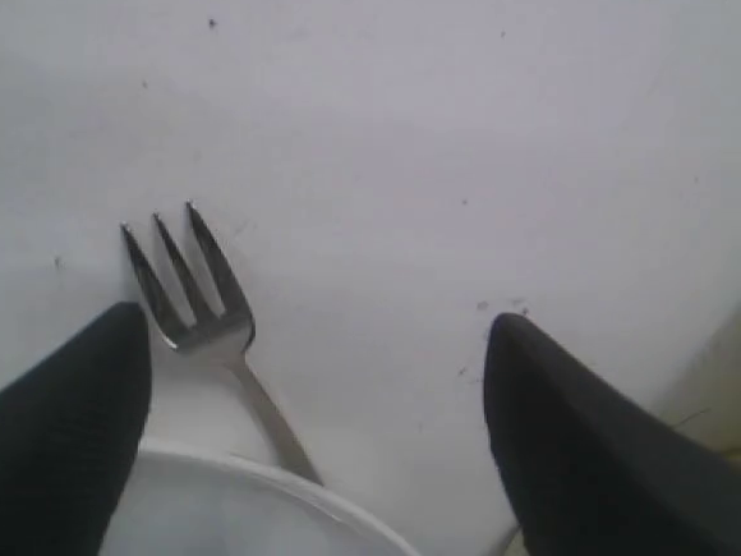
Along the direction of approach, how far does the white plate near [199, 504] lie ahead of the tips? Give it in centimetres. No need to be exact.
Answer: 6 cm.
How far does the TCP still need to travel forward to reach the level of the fork? Give it in centimetres. No need to be exact.
Answer: 5 cm.
the move, not forward, that aims the claw at the white plate? Give it in centimetres. No need to be exact.
Answer: 4 cm to the left / 9 cm down.
Where is the fork left-right relative to the gripper fingers, and how far? Give it in centimetres. No need to be exact.
Answer: 3 cm to the left.
